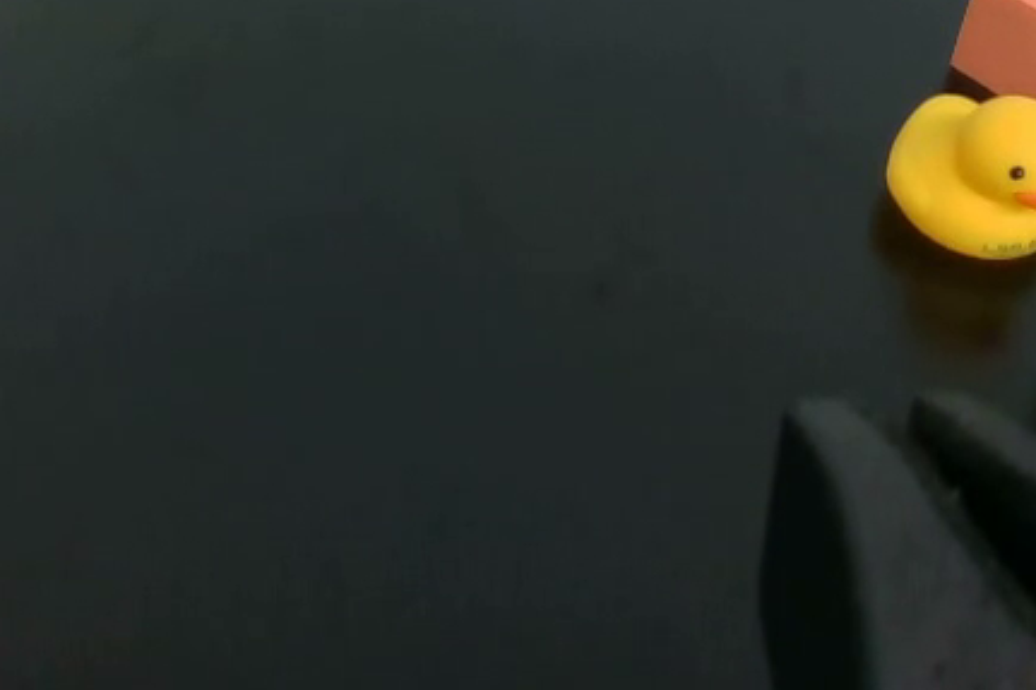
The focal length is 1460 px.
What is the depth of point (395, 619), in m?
0.337
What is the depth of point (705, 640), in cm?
33.3
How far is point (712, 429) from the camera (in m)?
0.377
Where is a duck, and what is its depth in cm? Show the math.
Location: (984, 174)
Edge pixels: (977, 255), (982, 104)
Apparent size = √((982 − 977)² + (255 − 104)²) = 151 px
Actual size ≈ 4.3 cm
Depth = focal length × actual size ÷ apparent size = 1460 × 4.3 ÷ 151 = 41.6 cm
